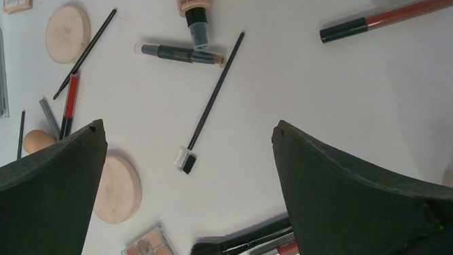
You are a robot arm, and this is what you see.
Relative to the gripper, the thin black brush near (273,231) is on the right.
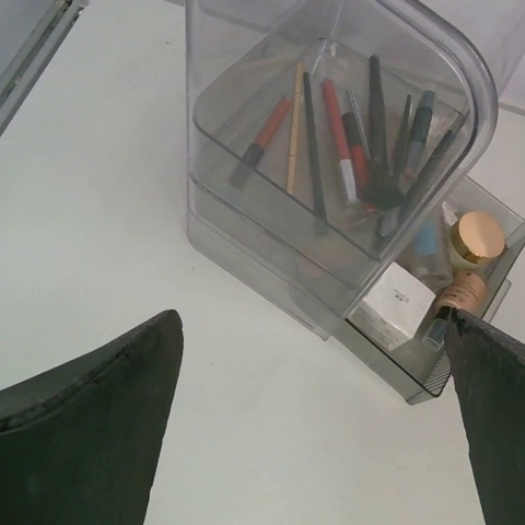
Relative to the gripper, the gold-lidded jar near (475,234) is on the right.
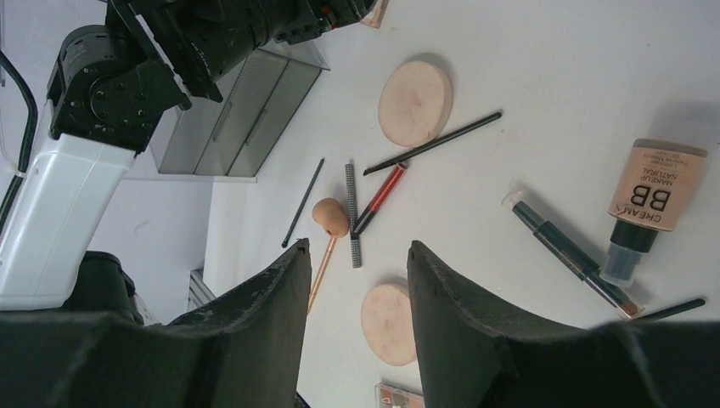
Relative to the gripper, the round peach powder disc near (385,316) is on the right.
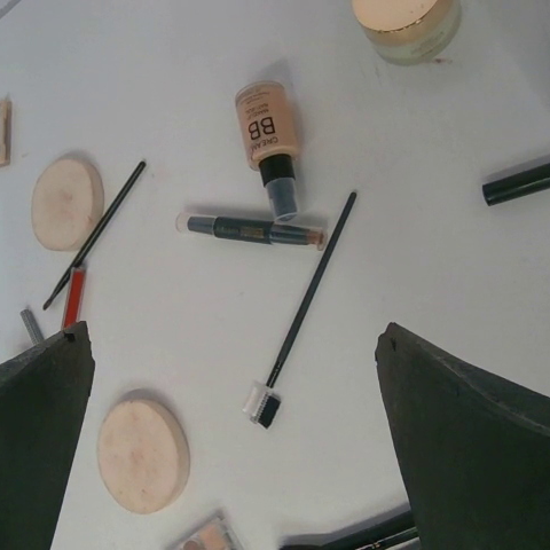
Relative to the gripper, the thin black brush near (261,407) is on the right.
